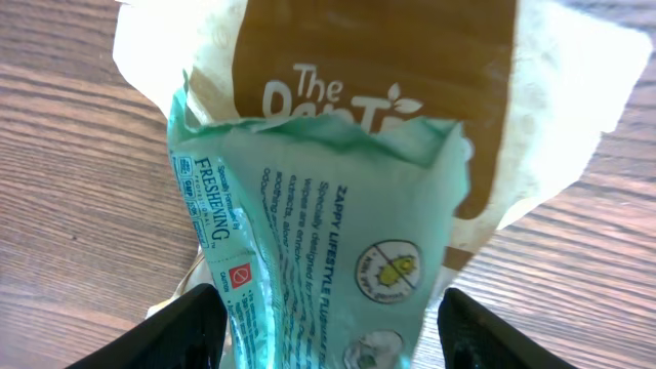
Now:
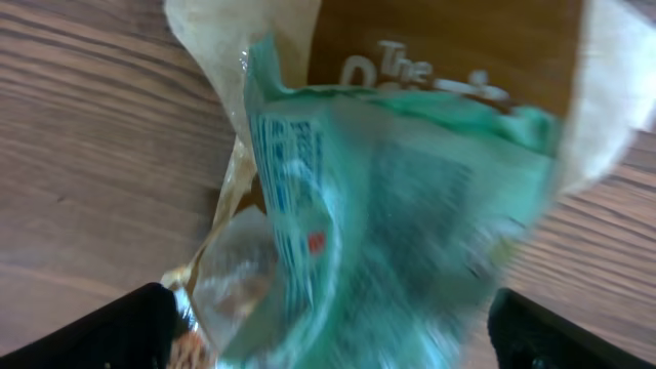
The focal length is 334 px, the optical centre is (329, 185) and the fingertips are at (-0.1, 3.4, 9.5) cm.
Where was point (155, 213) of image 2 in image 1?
[156, 247]
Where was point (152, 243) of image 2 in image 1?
[156, 276]
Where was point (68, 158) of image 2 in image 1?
[77, 200]
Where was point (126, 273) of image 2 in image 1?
[137, 306]
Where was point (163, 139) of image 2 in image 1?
[157, 177]
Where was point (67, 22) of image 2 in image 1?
[66, 78]
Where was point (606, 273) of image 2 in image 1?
[622, 294]
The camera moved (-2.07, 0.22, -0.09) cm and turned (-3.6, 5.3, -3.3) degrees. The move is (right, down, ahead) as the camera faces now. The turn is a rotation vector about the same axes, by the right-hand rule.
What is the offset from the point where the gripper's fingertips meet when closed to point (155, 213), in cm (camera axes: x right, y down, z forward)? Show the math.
Same point in image 1: (156, 247)
Lens distortion: small
With the camera's turn undone = (156, 247) rotated by (3.6, -5.3, 3.3) degrees = (114, 217)
Shift in x = 114 - 155 = -41 px
Pixels from centre = 114 - 329 = -215 px
Depth = (focal length * move right - pixels from centre * move ahead) / shift = (334 * (-2.07) - (-215) * (-0.09)) / (-41) = (-691.38 - 19.35) / (-41) = -710.73 / (-41) = 17.3 cm
Right of the camera = (x - centre x) * depth / focal length = (155 - 329) * 17.3 / 334 = -9.0 cm
Down from the camera = (y - centre y) * depth / focal length = (213 - 185) * 17.3 / 334 = 1.5 cm
From the fingertips = (right, down, depth) - fingertips = (-9.0, 1.5, 17.3) - (-0.1, 3.4, 9.5) = (-8.9, -1.9, 7.8) cm
Is that point where the fingertips would close? no
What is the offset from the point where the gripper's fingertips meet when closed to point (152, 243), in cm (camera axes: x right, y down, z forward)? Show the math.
Same point in image 1: (156, 276)
Lens distortion: small
With the camera's turn undone = (156, 276) rotated by (3.6, -5.3, 3.3) degrees = (113, 247)
Shift in x = 113 - 152 = -39 px
Pixels from centre = 113 - 329 = -216 px
Depth = (focal length * move right - pixels from centre * move ahead) / shift = (334 * (-2.07) - (-216) * (-0.09)) / (-39) = (-691.38 - 19.44) / (-39) = -710.82 / (-39) = 18.2 cm
Right of the camera = (x - centre x) * depth / focal length = (152 - 329) * 18.2 / 334 = -9.6 cm
Down from the camera = (y - centre y) * depth / focal length = (243 - 185) * 18.2 / 334 = 3.2 cm
From the fingertips = (right, down, depth) - fingertips = (-9.6, 3.2, 18.2) - (-0.1, 3.4, 9.5) = (-9.5, -0.2, 8.7) cm
Is that point where the fingertips would close? no
